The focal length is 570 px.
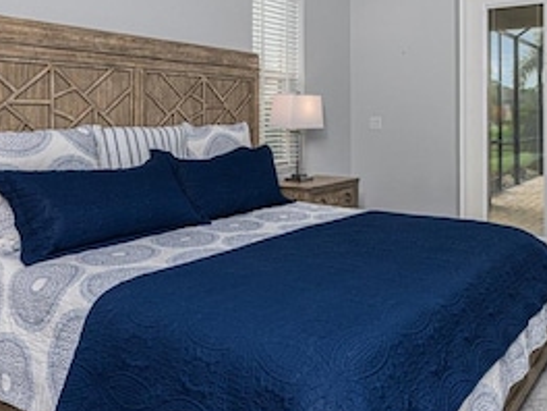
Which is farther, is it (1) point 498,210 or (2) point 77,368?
(1) point 498,210

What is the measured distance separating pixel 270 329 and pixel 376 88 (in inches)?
150

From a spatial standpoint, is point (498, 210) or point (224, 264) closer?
point (224, 264)

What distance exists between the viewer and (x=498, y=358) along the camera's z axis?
76.4 inches

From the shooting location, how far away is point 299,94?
4.59m

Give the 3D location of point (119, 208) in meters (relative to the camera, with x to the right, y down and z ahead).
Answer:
(-0.63, -0.01, 2.60)

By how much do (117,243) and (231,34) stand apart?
1.97 meters

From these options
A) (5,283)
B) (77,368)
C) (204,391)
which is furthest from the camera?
(5,283)

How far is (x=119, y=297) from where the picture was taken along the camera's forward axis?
191cm

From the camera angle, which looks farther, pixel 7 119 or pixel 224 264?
pixel 7 119

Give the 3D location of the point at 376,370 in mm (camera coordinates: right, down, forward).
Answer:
(259, 389, 1438)

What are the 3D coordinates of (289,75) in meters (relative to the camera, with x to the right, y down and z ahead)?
(0.14, -1.07, 4.60)

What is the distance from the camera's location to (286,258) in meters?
2.22

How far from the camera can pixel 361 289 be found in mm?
1841

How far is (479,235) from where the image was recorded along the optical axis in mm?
2514

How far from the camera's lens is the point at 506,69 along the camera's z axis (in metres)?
4.33

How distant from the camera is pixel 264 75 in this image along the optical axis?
4395 mm

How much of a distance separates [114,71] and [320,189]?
63.7 inches

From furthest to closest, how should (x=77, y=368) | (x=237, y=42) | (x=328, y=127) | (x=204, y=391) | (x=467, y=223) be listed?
(x=328, y=127) → (x=237, y=42) → (x=467, y=223) → (x=77, y=368) → (x=204, y=391)

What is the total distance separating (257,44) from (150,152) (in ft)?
4.93

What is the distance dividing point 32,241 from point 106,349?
0.79 meters

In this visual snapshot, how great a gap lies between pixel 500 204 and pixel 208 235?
9.44ft

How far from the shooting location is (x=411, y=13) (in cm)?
467
